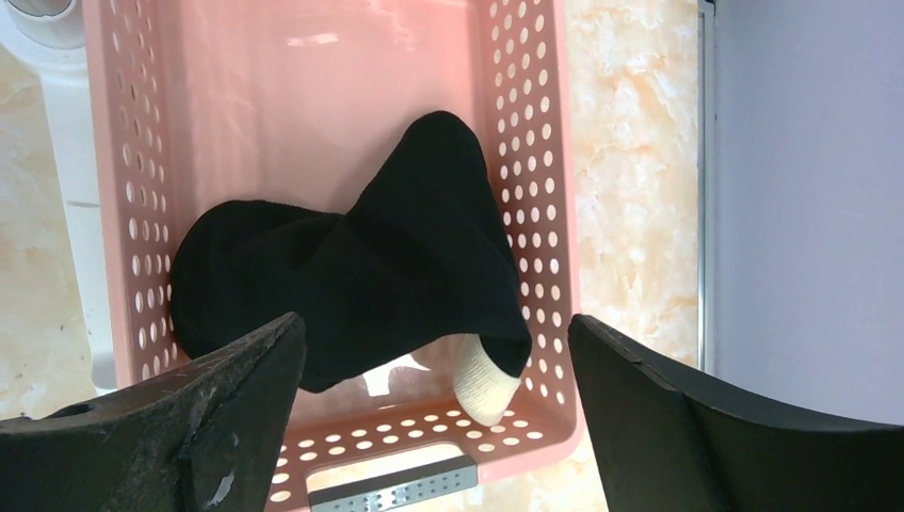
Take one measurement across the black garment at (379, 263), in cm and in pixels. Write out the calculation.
Real span ~ 17.3 cm
Endpoints: (172, 306), (506, 238)
Apparent span = sqrt((506 - 172)**2 + (306 - 238)**2) = 341 px
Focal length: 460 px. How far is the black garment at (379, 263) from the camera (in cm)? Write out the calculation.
Depth = focal length * real span / apparent span = 460 * 17.3 / 341 = 23.3 cm
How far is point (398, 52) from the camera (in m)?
0.29
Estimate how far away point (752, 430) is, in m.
0.06
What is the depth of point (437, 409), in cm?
28.9
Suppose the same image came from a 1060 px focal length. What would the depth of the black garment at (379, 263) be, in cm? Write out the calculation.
Depth = focal length * real span / apparent span = 1060 * 17.3 / 341 = 53.8 cm
